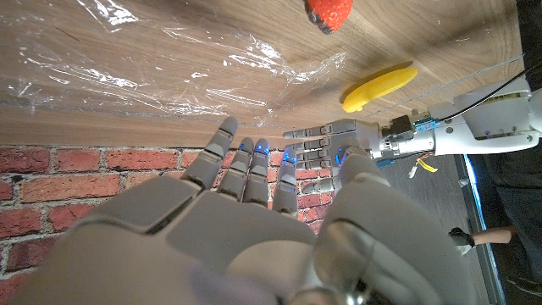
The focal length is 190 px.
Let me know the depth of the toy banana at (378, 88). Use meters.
Close to 0.367 m.

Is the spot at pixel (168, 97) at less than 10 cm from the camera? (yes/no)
No.

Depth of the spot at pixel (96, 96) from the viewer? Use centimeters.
It's roughly 30.4 cm from the lens.

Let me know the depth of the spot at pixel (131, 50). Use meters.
Roughly 0.226 m.

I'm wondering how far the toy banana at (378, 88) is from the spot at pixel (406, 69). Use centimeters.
Around 5.0 cm.

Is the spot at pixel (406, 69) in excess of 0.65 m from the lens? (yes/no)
No.

